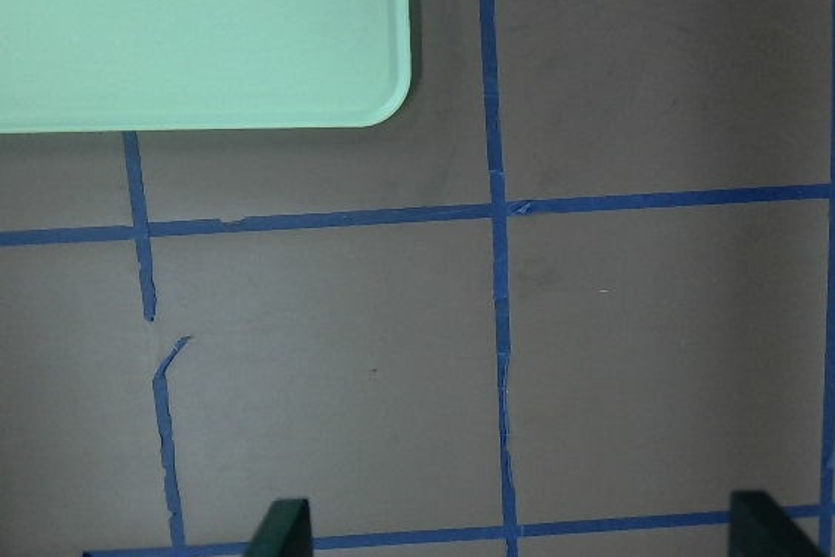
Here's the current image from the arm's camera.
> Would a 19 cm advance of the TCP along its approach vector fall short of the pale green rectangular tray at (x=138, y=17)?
Yep.
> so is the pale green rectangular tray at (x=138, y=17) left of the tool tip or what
Yep.
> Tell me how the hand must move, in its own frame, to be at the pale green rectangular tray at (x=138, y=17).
Left 22.6 cm, up 18.8 cm, forward 30.3 cm.
